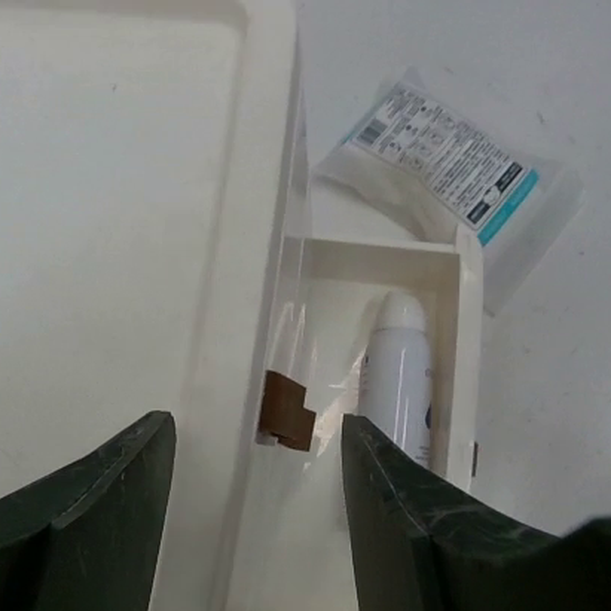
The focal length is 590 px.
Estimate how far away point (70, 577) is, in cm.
8.1
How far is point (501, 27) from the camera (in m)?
0.45
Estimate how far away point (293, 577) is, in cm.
38.4
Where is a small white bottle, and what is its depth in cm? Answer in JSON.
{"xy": [397, 360], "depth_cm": 35.9}
